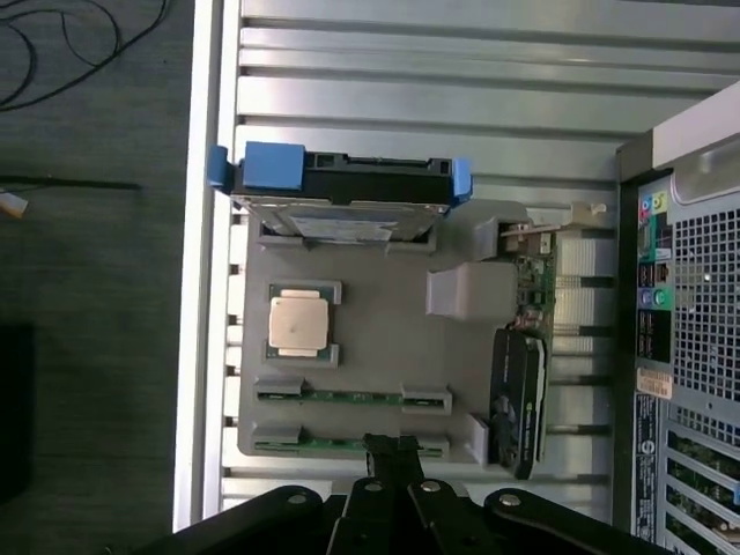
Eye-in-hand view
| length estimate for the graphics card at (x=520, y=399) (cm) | 9.1 |
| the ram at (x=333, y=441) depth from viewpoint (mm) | 343 |
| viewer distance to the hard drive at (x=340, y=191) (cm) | 20.7 |
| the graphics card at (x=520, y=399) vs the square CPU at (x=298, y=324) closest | graphics card |
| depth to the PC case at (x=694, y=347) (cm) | 28.9 |
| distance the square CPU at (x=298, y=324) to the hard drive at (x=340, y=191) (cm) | 15.5 |
